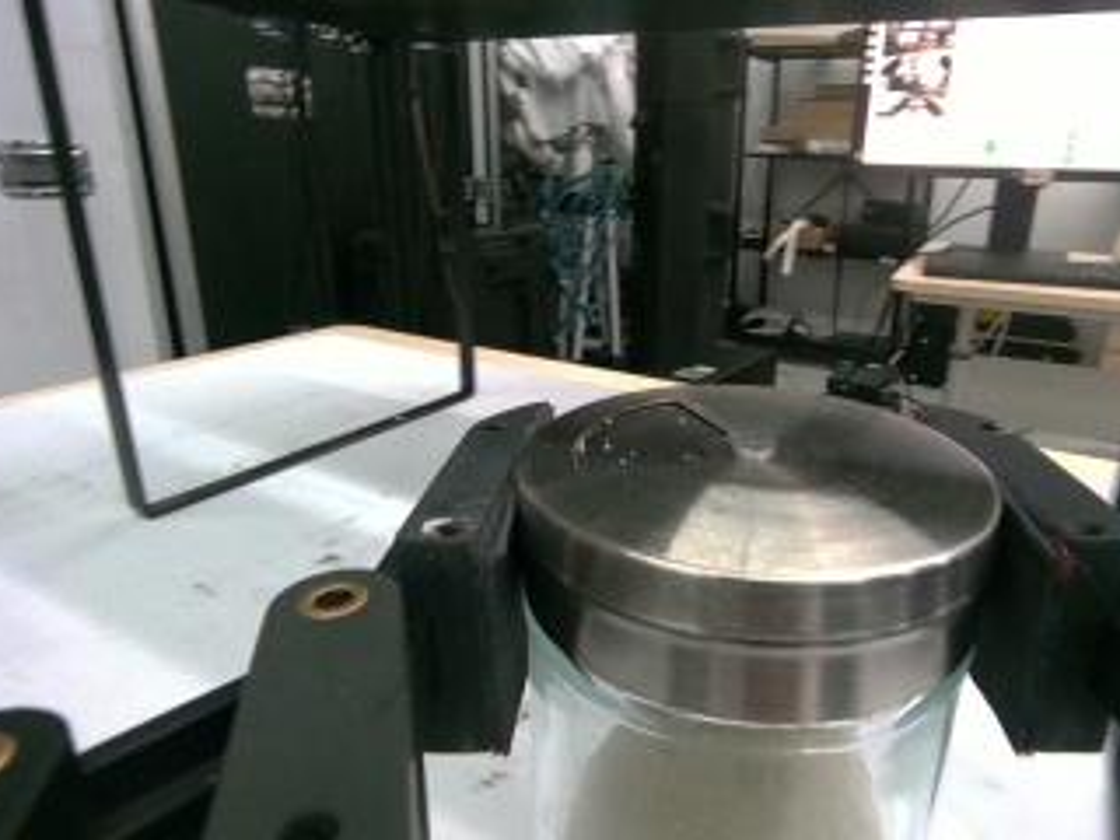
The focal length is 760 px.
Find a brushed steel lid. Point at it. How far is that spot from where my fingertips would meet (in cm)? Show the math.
Where the fingertips would meet: pixel (721, 462), depth ≈ 11.2 cm
Brushed steel lid: pixel (757, 526), depth ≈ 7.2 cm
Forward = object depth - fingertip depth = 7.2 - 11.2 = -4.0 cm
Right of the fingertips ≈ 0.0 cm
Down from the fingertips ≈ 0.4 cm
Total distance = √(forward² + right² + down²) = √((-4.0)² + 0.0² + 0.4²) = 4.0 cm
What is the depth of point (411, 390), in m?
0.49
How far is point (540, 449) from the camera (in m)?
0.09
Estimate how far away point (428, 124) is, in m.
1.32
